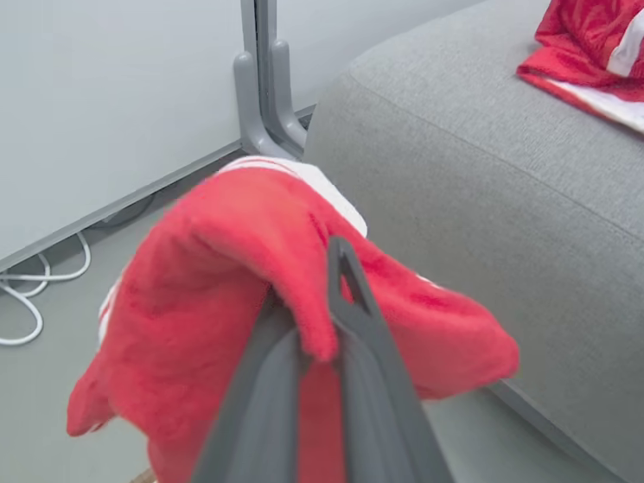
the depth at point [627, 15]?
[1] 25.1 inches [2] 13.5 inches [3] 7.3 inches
2
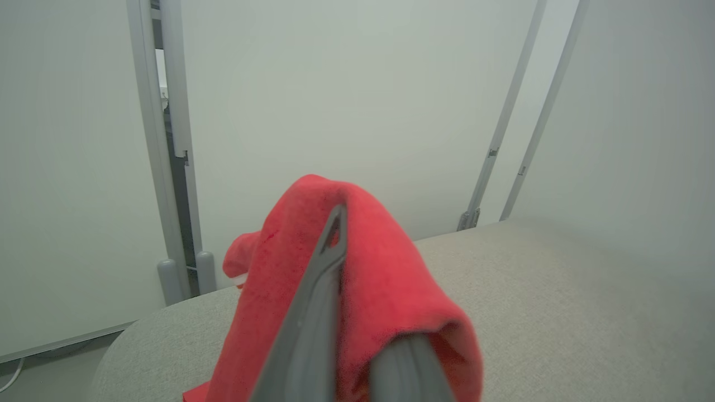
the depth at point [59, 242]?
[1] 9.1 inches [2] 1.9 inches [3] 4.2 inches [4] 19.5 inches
4
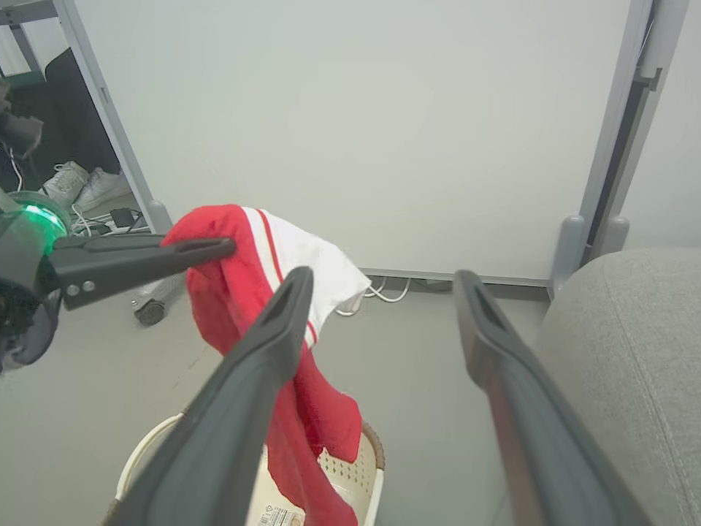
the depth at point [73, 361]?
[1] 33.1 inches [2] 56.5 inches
1
